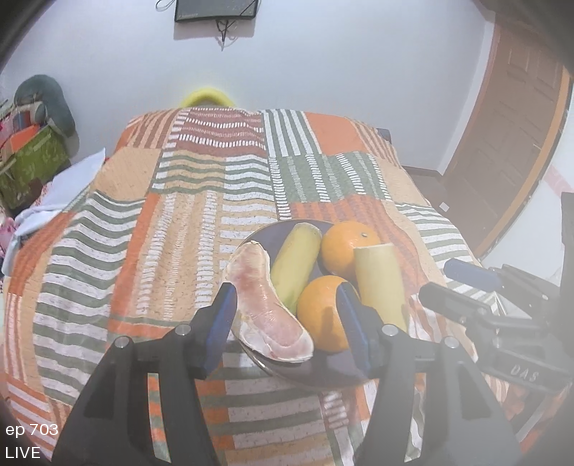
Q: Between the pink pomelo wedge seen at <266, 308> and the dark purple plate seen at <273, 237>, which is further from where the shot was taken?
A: The dark purple plate
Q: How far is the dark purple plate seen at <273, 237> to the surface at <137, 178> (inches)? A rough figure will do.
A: About 10 inches
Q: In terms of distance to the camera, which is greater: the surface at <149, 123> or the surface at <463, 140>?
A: The surface at <463, 140>
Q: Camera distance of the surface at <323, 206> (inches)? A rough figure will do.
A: About 13 inches
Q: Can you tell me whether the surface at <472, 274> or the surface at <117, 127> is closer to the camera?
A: The surface at <472, 274>
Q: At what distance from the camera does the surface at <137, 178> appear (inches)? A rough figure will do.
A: About 11 inches
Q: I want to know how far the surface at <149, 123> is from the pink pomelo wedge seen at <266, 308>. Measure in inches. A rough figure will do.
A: About 17 inches
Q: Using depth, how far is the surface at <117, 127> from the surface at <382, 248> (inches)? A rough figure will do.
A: About 56 inches
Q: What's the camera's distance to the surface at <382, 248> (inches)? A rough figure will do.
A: About 6 inches
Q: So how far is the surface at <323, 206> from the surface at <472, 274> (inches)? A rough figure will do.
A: About 9 inches
